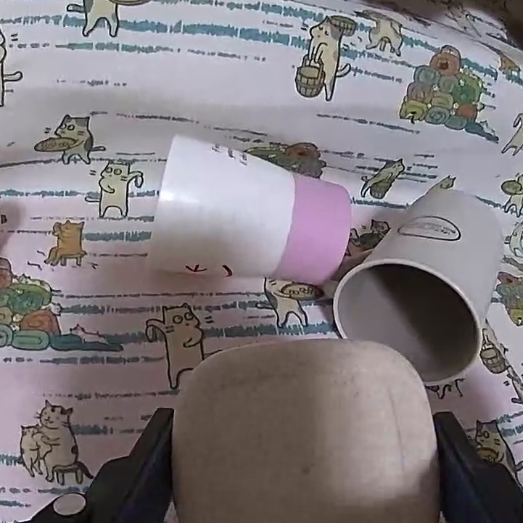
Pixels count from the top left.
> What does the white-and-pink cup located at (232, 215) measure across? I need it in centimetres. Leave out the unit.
6.6
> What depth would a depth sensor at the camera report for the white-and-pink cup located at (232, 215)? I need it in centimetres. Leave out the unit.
22.4
